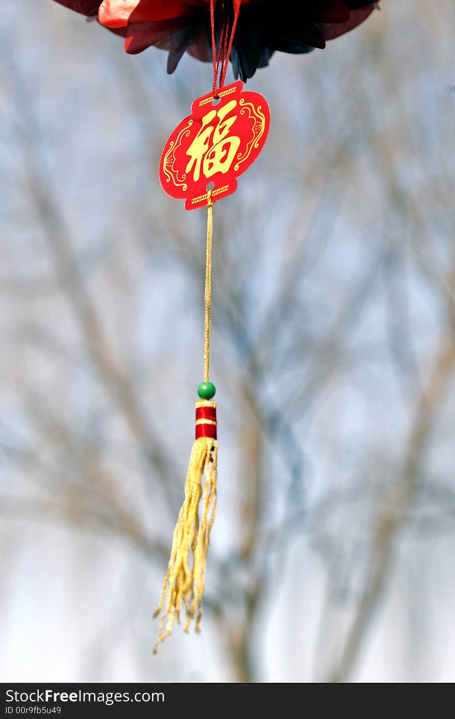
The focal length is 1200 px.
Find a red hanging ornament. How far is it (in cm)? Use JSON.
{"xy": [214, 145], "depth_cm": 62.3}
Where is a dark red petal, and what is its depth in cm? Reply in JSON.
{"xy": [346, 26], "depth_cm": 69.7}
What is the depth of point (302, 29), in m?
0.680
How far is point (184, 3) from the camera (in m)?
0.663
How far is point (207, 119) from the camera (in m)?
0.629
